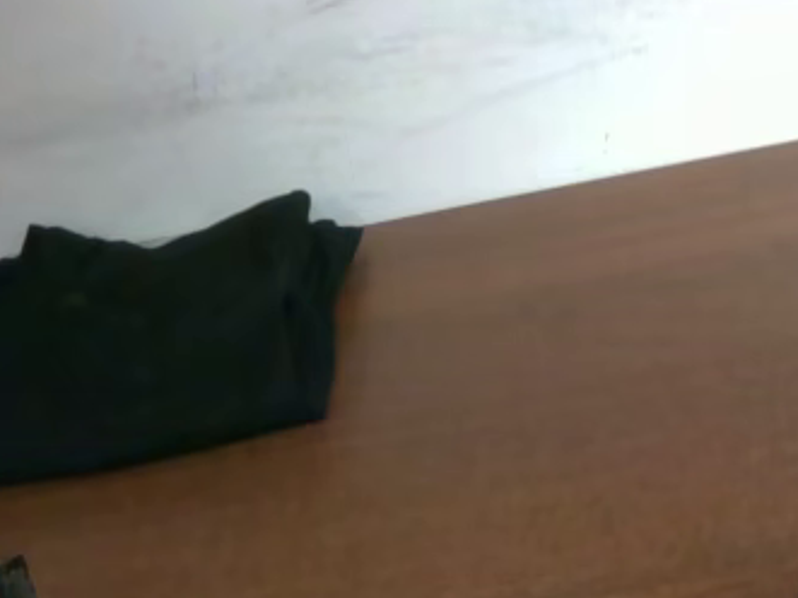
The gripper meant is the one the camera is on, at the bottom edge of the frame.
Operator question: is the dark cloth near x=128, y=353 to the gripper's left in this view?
Yes
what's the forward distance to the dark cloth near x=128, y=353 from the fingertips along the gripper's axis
35.8 cm more.
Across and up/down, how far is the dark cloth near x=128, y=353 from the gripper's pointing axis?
It's 18.6 cm left and 16.4 cm down in the gripper's frame.
